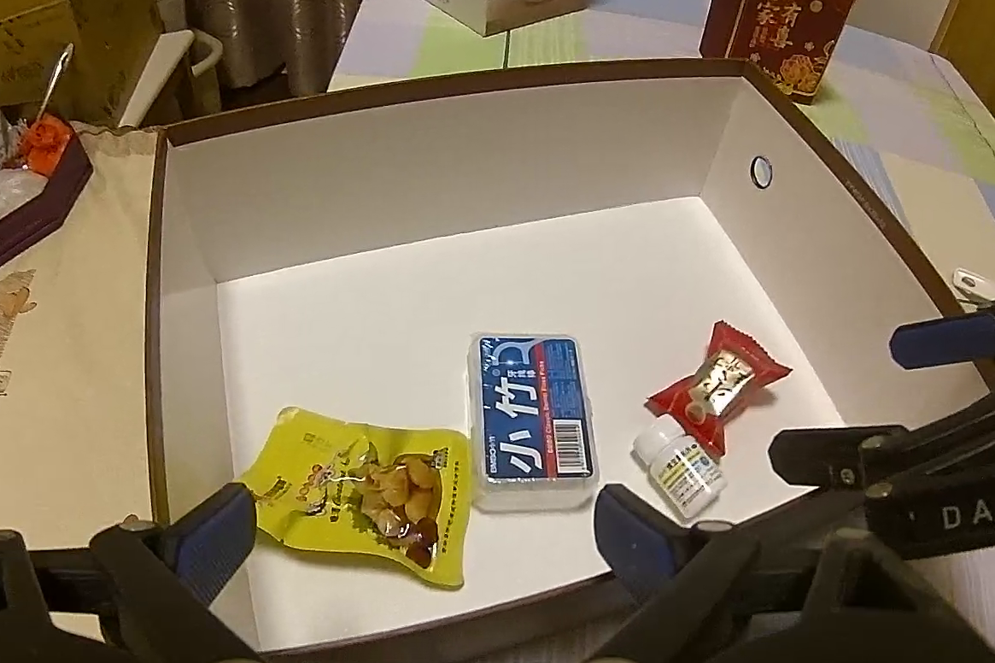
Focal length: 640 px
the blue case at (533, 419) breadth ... 5.6 centimetres.
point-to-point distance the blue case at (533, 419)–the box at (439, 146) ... 15.3 centimetres.
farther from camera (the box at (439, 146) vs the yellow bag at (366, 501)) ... The box.
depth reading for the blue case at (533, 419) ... 28.5 centimetres.
